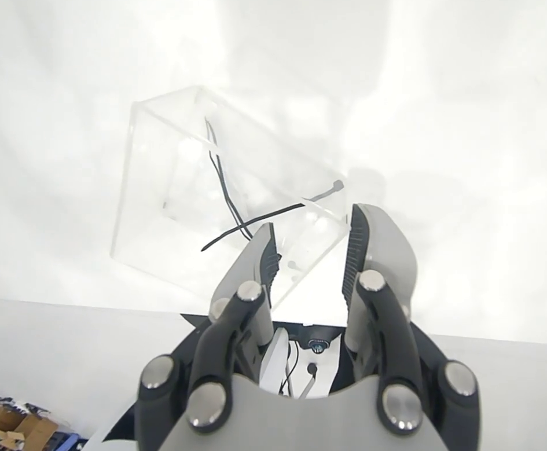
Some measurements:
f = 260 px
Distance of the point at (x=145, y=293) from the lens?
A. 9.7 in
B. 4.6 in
A
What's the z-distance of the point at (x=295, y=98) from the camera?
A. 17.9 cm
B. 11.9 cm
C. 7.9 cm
B
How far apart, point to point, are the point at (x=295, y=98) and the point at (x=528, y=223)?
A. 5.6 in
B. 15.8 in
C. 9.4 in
A
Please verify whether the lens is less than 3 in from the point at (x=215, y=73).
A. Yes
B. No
B
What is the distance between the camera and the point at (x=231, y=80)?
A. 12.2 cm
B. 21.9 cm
A
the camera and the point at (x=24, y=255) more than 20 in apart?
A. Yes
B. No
B
